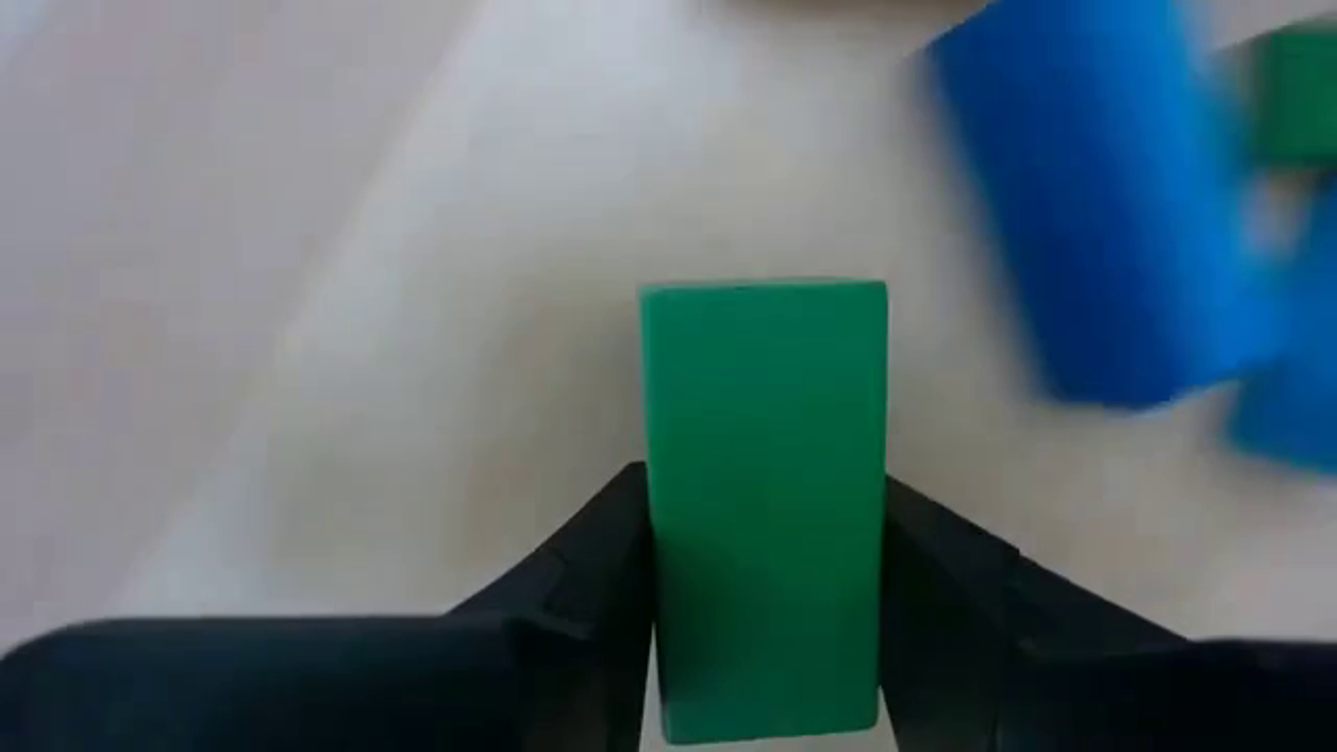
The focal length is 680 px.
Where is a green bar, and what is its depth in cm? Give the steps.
Location: (763, 460)
Edges: (650, 511), (884, 511)
Size in the image = 884 - 650 = 234 px
True size ≈ 2.9 cm
Depth = focal length × true size / size in the image = 680 × 2.9 / 234 = 8.4 cm
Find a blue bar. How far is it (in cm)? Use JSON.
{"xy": [1097, 209], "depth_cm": 11.0}
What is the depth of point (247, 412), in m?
0.105
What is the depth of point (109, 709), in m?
0.037
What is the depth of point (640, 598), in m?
0.081
